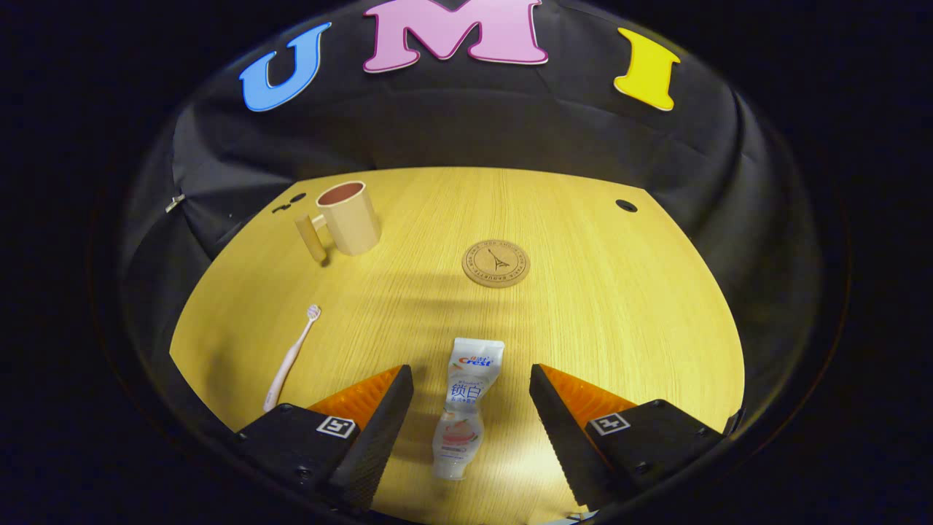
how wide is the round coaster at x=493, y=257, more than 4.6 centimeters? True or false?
true
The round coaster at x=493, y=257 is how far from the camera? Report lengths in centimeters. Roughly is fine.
33
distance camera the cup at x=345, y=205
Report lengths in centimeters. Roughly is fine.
28
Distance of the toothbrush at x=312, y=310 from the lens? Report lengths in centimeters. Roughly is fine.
25
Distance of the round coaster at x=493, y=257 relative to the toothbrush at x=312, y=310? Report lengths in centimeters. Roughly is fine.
26
